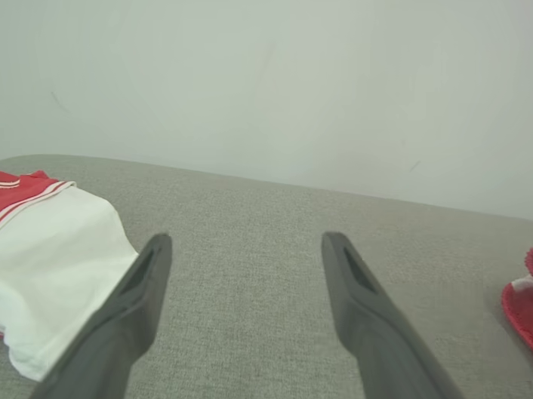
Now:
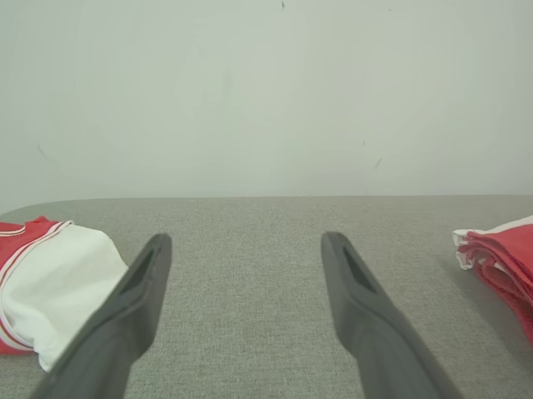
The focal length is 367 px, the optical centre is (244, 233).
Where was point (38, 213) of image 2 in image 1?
[39, 165]
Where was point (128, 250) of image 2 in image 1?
[134, 224]
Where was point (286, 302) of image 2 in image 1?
[312, 318]
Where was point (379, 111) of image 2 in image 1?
[428, 110]
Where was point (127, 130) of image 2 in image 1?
[150, 88]
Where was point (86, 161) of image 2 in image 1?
[101, 116]
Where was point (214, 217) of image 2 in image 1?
[235, 201]
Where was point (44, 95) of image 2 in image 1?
[65, 35]
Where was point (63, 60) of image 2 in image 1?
out of view
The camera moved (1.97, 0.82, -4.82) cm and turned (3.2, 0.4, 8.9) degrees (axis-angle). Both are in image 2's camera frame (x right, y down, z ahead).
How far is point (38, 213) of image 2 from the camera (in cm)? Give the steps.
In image 1: (39, 165)
Lens distortion: small
With the camera's turn undone = (39, 165) rotated by (-3.2, -0.4, -8.9) degrees = (30, 218)
Shift in x = 30 - 38 = -8 px, too small to triangulate
Depth by eye ~ 47.2 cm
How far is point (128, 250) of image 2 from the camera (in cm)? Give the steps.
In image 1: (134, 224)
Lens distortion: small
With the camera's turn undone = (134, 224) rotated by (-3.2, -0.4, -8.9) degrees = (133, 262)
Shift in y = 262 - 250 = 12 px
Pixels from centre = 262 - 233 = 29 px
Depth = (focal length * move down - pixels from centre * move ahead) / shift = (367 * 0.82 - 29 * (-4.82)) / 12 = (300.94 - (-139.78)) / 12 = 440.72 / 12 = 36.7 cm
